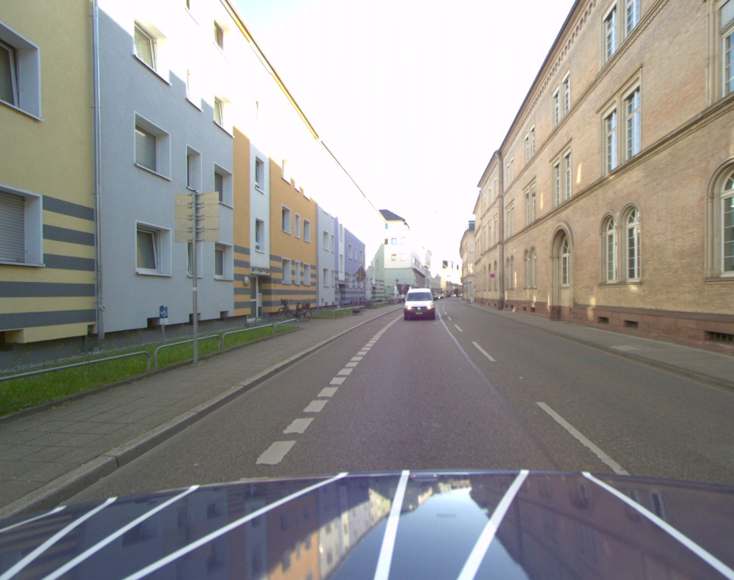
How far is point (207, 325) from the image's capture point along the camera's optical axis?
42.2 ft

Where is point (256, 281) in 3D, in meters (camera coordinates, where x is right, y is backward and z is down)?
(-4.98, -17.06, -0.40)

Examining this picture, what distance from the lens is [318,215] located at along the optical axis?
24.9m

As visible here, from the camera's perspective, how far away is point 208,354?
28.7 feet

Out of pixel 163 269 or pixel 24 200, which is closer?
pixel 24 200

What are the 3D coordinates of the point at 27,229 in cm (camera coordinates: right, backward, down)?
(-628, -739, -113)

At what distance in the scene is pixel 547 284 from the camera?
1905cm

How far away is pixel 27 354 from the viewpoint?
24.0 ft

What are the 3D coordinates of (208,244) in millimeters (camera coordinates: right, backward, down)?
(-3104, -7493, -918)

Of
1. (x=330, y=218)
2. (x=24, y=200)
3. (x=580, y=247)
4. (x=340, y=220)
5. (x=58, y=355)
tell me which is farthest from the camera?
(x=340, y=220)

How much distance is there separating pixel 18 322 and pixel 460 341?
10154 mm

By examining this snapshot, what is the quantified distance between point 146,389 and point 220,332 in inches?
290

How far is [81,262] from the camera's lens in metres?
8.30

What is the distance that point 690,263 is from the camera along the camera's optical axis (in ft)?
27.4

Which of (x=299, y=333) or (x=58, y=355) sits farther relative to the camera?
(x=299, y=333)

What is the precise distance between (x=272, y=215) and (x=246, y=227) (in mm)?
2728

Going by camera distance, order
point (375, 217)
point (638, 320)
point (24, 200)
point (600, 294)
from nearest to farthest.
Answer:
1. point (24, 200)
2. point (638, 320)
3. point (600, 294)
4. point (375, 217)

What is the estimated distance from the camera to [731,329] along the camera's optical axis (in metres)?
7.04

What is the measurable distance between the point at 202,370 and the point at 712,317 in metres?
11.8

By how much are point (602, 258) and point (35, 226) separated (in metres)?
16.5

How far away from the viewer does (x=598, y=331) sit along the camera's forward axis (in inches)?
509

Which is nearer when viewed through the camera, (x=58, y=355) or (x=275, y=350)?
(x=58, y=355)

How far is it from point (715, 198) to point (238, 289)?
1525 centimetres
